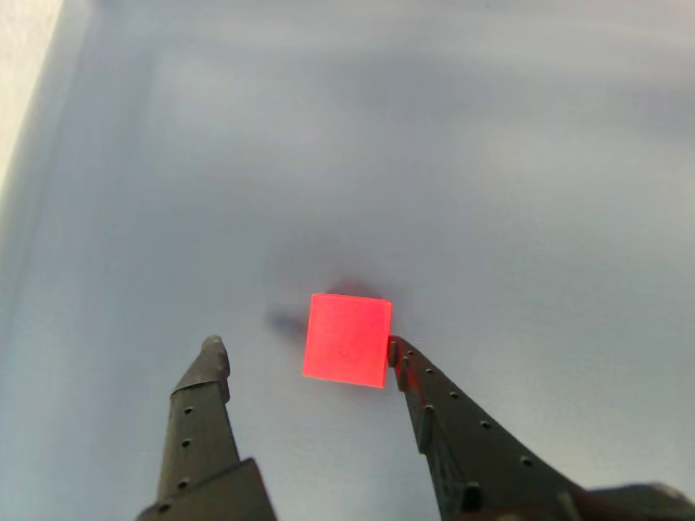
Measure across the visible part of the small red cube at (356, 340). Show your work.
Physical size ≈ 3.4 cm
Edge pixels: (308, 335), (387, 344)
Size in pixels = √((387 − 308)² + (344 − 335)²) = 80 px
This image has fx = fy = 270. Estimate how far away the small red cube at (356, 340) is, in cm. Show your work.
Distance = focal length × physical size ÷ size in pixels = 270 × 3.4 ÷ 80 = 11.5 cm
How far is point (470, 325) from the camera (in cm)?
14.3
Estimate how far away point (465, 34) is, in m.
0.154
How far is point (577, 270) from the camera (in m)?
0.143
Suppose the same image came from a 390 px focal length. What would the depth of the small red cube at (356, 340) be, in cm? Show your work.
Distance = focal length × physical size ÷ size in pixels = 390 × 3.4 ÷ 80 = 16.6 cm
